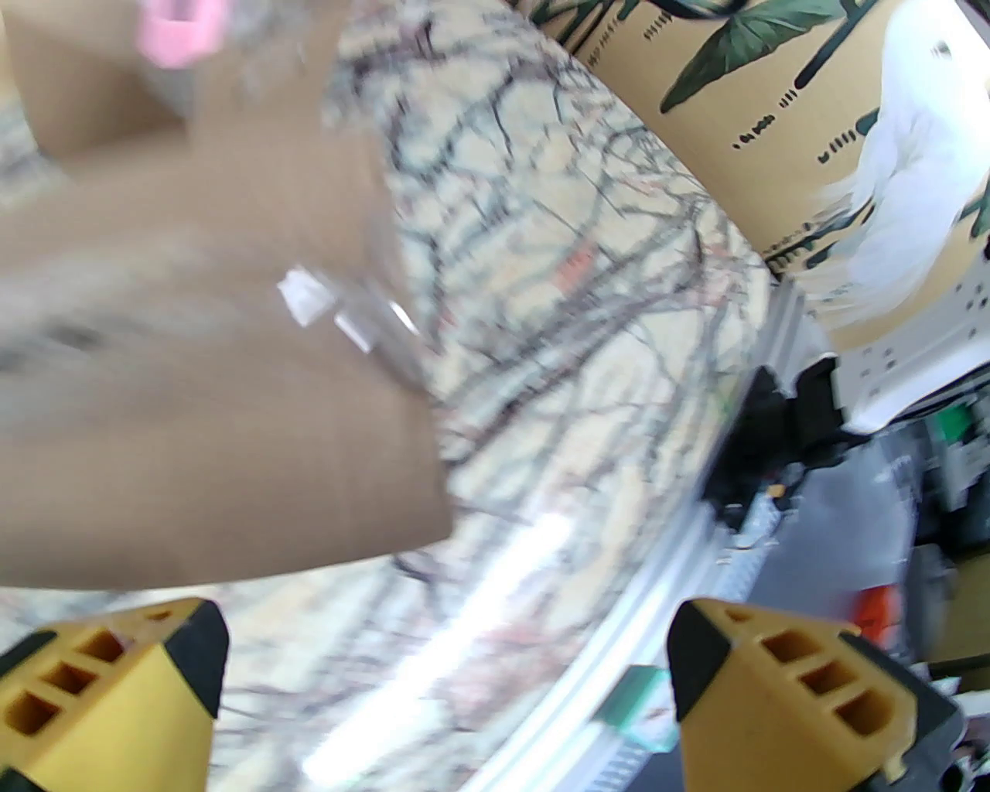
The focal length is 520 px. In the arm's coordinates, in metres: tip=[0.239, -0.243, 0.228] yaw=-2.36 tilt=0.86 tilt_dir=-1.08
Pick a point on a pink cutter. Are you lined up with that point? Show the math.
Pink cutter: at (176, 31)
Going straight down, the gripper lands at: (309, 574)
Gap right in the picture ≈ -0.078 m
Gap up in the picture ≈ 0.141 m
Picture right, in the arm's axes = (cos(yaw), sin(yaw)) = (cos(-2.36), sin(-2.36)) = (-0.710, -0.704)
Picture up, in the arm's axes = (-sin(yaw), cos(yaw)) = (0.704, -0.710)
Move = gap right * picture right + gap up * picture up = -0.078 * (-0.710, -0.704) + 0.141 * (0.704, -0.710) = (0.155, -0.045) m
Goal = tip + move = (0.239, -0.243) + (0.155, -0.045) = (0.394, -0.288) m
Distance to move = sqrt(0.155^2 + (-0.045)^2) = 0.161 m
Lined up (within 0.02 m)? 0.161 >= 0.02, so no
